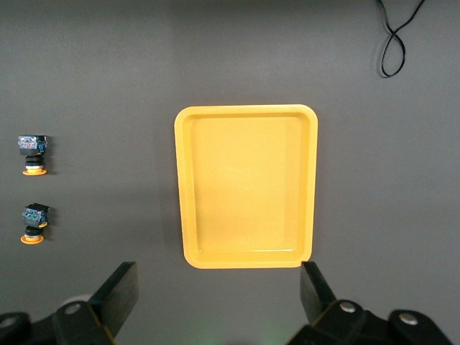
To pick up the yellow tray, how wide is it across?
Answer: roughly 262 millimeters
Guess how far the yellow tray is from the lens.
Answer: roughly 553 millimeters
